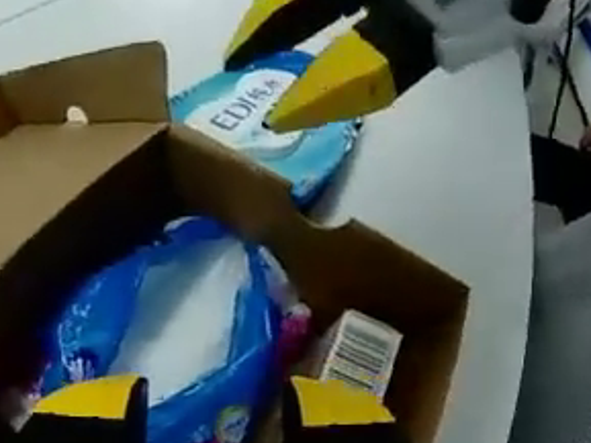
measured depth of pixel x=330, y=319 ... 21 centimetres
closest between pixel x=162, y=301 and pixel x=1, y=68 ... pixel x=162, y=301
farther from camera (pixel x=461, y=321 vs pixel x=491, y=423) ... pixel x=491, y=423
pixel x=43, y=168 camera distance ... 17 centimetres
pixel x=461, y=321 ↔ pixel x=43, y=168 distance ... 20 centimetres
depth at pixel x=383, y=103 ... 15 centimetres
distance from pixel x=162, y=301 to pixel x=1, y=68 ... 29 centimetres
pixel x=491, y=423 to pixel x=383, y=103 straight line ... 21 centimetres
